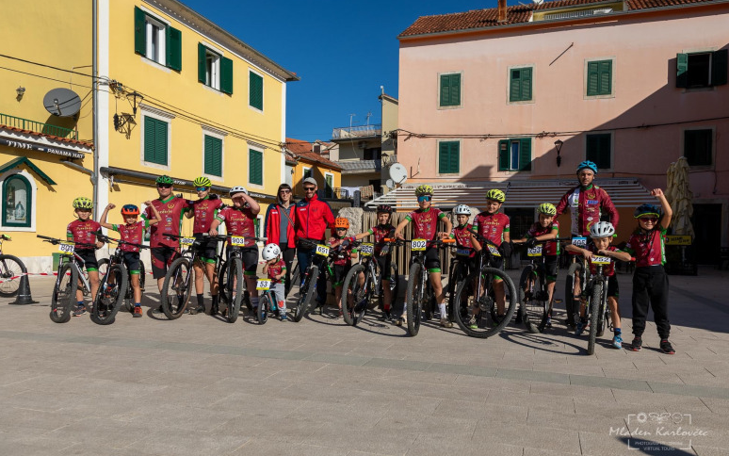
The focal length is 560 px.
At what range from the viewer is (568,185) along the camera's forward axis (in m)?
23.5

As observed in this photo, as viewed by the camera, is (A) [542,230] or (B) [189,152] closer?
(A) [542,230]

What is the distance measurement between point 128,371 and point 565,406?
3.55 meters

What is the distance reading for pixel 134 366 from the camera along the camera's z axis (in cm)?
501

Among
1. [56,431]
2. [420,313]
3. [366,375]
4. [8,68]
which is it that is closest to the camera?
[56,431]

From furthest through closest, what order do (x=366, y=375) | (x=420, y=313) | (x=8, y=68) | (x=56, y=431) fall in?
(x=8, y=68), (x=420, y=313), (x=366, y=375), (x=56, y=431)

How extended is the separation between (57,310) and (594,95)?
2181 cm

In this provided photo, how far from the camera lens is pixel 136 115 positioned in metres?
18.3

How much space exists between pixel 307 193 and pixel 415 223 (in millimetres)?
1697

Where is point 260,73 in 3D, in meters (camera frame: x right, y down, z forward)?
(-4.74, -7.06, 25.71)

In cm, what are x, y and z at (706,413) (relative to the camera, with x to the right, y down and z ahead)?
(233, 126, 385)

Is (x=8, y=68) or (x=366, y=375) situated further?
(x=8, y=68)

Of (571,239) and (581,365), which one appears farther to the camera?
(571,239)

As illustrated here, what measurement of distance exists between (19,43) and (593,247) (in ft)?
58.5

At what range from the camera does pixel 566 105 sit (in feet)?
78.5

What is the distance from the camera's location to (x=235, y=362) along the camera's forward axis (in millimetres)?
5257

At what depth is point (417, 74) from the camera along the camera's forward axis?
85.0ft

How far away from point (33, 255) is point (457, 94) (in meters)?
17.8

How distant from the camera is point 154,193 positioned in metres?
19.4

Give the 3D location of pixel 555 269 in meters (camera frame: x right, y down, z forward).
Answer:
(2.34, 0.51, 6.93)

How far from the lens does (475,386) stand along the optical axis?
446 centimetres

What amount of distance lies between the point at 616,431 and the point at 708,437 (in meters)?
0.51

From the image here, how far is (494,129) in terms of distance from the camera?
2483cm
